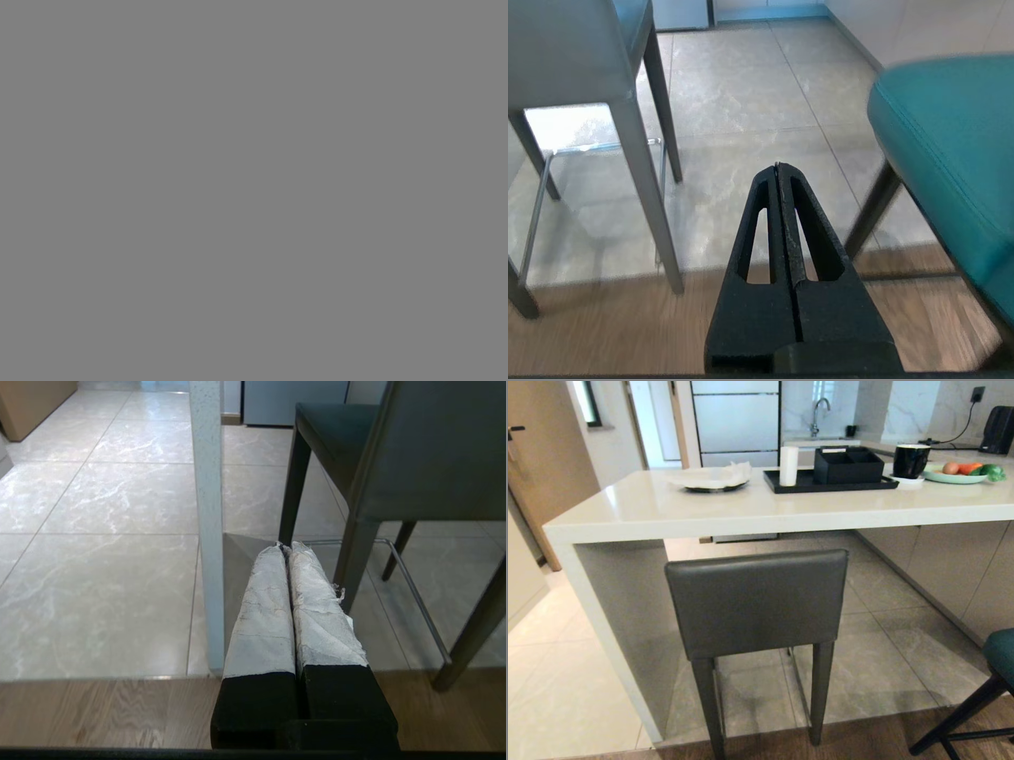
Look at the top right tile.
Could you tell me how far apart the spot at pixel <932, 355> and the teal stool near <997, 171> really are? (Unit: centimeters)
65.5 cm
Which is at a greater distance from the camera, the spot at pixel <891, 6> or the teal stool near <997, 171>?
the spot at pixel <891, 6>
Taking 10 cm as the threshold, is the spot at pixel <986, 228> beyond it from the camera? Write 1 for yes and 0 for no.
1
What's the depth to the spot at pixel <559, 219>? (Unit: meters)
1.045 m
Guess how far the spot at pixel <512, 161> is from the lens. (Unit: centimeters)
118.2 cm
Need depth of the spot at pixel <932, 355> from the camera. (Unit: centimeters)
79.5 cm
